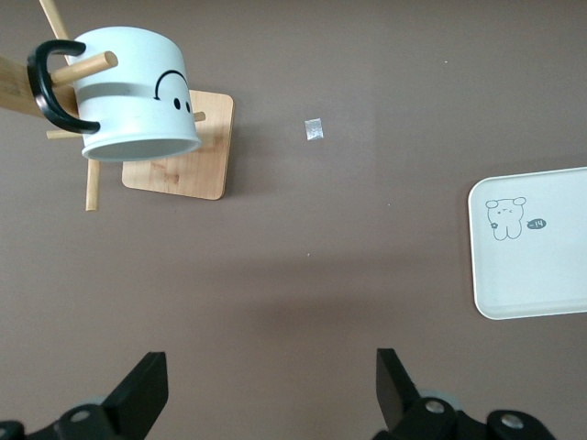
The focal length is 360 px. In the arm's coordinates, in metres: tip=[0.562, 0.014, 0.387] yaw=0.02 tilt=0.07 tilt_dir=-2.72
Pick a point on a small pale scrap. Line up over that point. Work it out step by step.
Small pale scrap: at (315, 130)
Going straight down, the gripper lands at: (306, 234)
Error right in the picture: about 0.015 m
Error up in the picture: about 0.159 m
Picture right, in the arm's axes = (cos(yaw), sin(yaw)) = (cos(0.02), sin(0.02)) = (1.000, 0.020)
Picture up, in the arm's axes = (-sin(yaw), cos(yaw)) = (-0.020, 1.000)
Move = error right * picture right + error up * picture up = 0.015 * (1.000, 0.020) + 0.159 * (-0.020, 1.000) = (0.012, 0.159) m
Goal = tip + move = (0.562, 0.014) + (0.012, 0.159) = (0.574, 0.173) m
Distance to move = sqrt(0.012^2 + 0.159^2) = 0.159 m
Lined up before the move (within 0.02 m)? 0.159 >= 0.02, so no
